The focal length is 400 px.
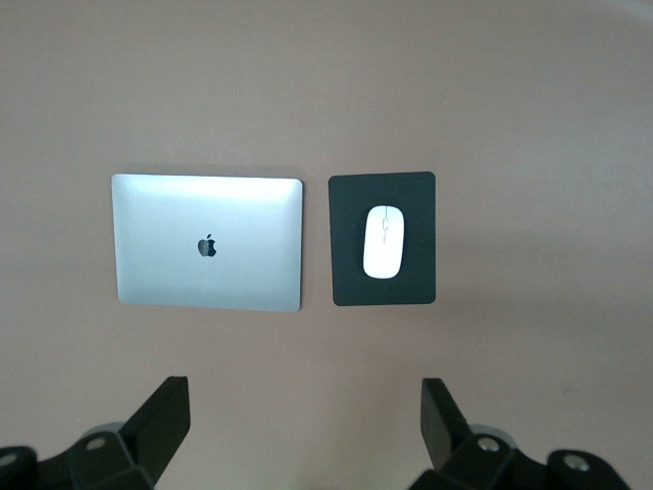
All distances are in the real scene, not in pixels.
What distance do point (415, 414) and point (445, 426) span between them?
0.606 meters

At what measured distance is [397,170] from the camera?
607mm

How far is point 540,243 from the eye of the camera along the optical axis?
2.013 feet

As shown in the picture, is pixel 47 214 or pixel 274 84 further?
pixel 47 214

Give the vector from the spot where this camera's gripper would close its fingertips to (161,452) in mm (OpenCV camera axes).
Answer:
(-45, 5, -35)

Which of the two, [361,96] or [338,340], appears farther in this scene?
[338,340]

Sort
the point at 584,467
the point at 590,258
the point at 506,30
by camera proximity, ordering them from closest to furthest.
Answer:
the point at 584,467 → the point at 506,30 → the point at 590,258

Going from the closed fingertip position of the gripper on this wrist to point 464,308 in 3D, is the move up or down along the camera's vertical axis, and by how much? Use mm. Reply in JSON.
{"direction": "down", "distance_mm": 33}

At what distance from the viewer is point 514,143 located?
593mm

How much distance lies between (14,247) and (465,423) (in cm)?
78.7

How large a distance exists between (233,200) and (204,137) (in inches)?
4.24

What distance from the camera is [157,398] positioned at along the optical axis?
13.1 centimetres

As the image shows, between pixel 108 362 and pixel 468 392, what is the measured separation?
619mm

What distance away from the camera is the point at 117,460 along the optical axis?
0.318 feet

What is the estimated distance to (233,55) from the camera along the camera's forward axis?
0.593 m

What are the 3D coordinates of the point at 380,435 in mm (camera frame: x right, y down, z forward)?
(87, 320, 678)

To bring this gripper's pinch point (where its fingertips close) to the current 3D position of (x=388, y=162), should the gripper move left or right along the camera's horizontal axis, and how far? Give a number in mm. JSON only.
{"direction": "right", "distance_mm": 100}

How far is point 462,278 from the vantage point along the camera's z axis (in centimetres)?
62.8

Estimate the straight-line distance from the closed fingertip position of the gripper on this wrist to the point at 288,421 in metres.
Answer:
0.572

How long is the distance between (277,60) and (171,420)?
571 millimetres

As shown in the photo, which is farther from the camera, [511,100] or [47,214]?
[47,214]

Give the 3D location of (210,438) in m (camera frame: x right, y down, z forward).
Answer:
(-0.210, 0.334, 0.695)

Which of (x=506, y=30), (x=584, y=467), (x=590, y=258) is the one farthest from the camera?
(x=590, y=258)

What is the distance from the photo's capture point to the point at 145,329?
2.193 ft

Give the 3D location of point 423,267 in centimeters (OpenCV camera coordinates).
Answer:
(15.0, 2.9, 62.9)

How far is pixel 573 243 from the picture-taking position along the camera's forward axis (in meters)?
0.611

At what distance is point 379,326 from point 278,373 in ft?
0.621
